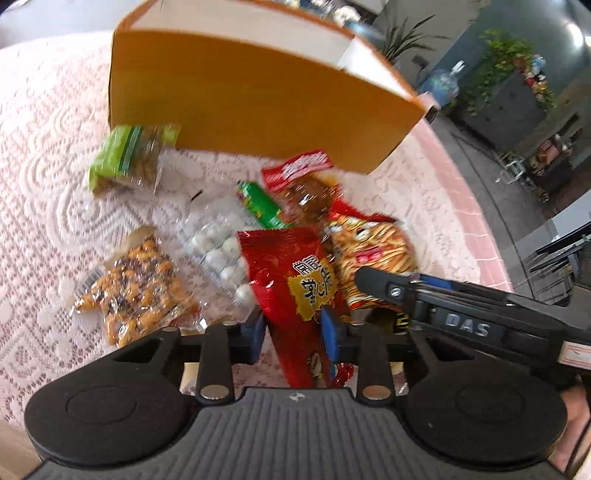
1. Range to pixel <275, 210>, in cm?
21.4 cm
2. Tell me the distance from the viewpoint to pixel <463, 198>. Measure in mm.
443 mm
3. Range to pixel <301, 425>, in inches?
2.0 in
